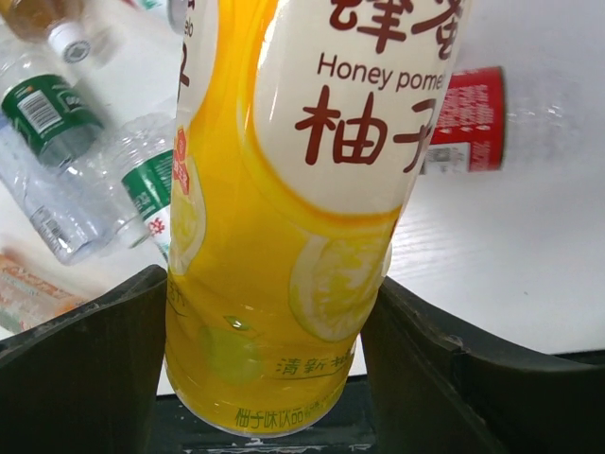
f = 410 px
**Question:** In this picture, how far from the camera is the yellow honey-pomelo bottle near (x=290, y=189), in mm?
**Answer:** 79 millimetres.

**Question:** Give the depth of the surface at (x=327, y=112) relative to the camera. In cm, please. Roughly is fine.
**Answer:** 7 centimetres.

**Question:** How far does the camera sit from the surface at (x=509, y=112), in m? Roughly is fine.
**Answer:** 0.23 metres.

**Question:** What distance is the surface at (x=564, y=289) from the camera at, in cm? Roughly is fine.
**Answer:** 30 centimetres.

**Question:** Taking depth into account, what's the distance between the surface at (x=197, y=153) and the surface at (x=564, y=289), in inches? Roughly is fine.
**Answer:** 12 inches.

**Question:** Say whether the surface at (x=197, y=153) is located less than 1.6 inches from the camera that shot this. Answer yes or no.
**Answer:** No.

